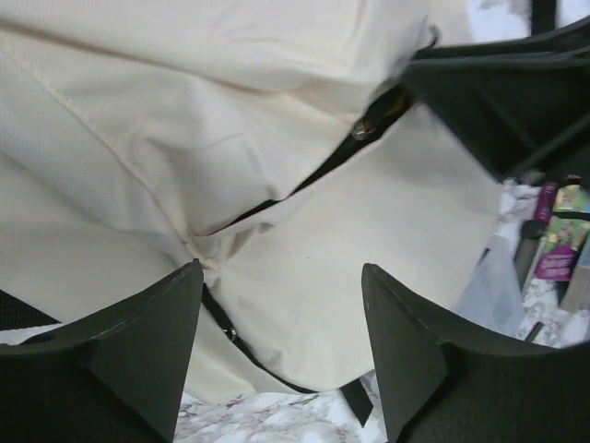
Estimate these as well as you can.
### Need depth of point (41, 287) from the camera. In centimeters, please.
Point (41, 287) sits about 18.9 centimeters away.

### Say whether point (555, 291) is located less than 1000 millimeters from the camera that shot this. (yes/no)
yes

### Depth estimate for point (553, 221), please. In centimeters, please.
That's 46.2 centimeters.

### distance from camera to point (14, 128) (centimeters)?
Somewhere near 13.3 centimeters.

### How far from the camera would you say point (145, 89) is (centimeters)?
14.9 centimeters from the camera.

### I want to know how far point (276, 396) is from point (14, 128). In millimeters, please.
Roughly 255 millimeters in a straight line.

